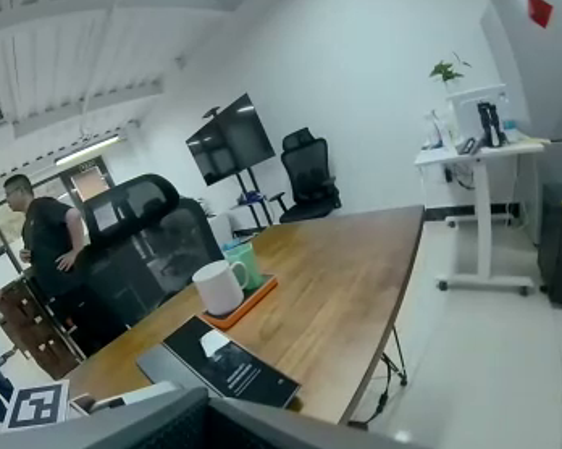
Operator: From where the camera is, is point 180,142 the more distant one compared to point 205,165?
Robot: yes
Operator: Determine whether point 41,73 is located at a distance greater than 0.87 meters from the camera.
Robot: yes
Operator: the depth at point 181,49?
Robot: 2.74 meters
